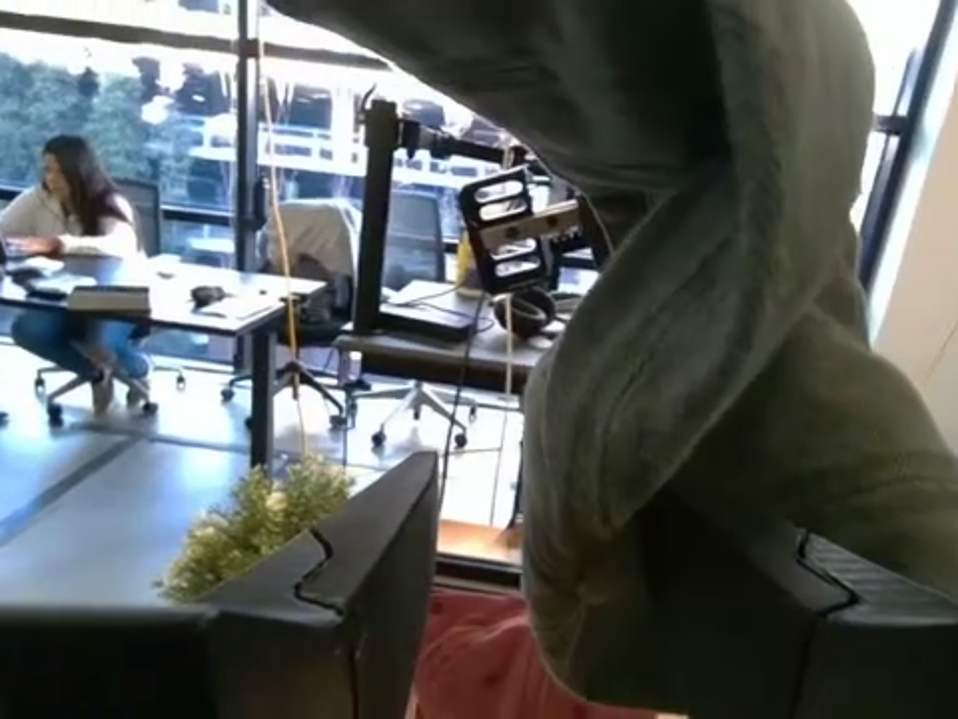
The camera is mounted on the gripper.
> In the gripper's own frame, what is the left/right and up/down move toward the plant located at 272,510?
left: 6 inches / down: 8 inches
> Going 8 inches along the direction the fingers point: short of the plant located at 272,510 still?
yes
